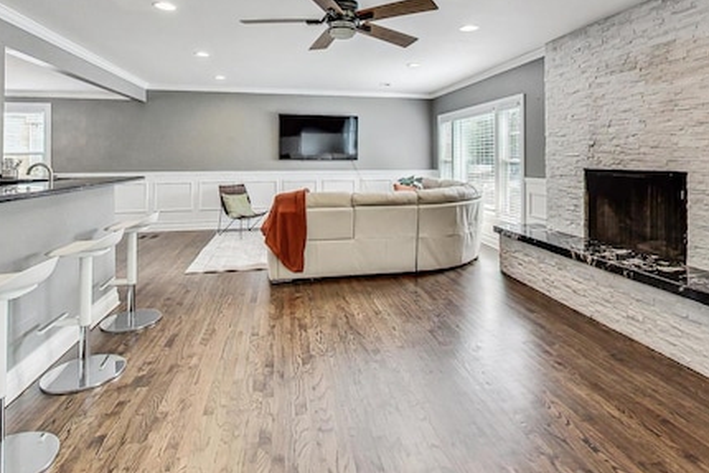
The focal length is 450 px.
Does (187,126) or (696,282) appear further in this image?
(187,126)

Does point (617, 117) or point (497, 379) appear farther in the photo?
point (617, 117)

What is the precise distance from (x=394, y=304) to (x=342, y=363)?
4.03ft

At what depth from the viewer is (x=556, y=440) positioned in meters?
2.01

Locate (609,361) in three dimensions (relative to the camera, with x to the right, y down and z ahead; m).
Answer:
(1.58, 0.77, 2.77)

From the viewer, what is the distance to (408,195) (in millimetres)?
4767

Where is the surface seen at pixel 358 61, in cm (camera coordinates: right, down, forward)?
(6, -230, 574)

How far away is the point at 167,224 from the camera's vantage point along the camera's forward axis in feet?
26.2

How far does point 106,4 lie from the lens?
3691mm

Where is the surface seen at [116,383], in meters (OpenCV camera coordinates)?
(-1.33, 0.81, 2.64)

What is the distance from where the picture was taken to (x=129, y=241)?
354cm

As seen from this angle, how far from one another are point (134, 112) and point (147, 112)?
21 centimetres

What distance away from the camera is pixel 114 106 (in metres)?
7.79

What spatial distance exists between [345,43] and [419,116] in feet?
13.2

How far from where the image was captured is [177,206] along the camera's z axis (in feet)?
26.2

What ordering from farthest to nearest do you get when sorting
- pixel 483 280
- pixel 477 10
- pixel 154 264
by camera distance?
1. pixel 154 264
2. pixel 483 280
3. pixel 477 10

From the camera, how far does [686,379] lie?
2.55 m

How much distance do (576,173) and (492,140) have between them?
85.8 inches

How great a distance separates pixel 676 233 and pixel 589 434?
205 centimetres

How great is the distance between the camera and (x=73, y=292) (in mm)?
3309

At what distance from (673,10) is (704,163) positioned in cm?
121

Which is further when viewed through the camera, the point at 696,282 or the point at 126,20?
the point at 126,20

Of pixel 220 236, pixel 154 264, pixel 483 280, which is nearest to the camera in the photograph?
pixel 483 280
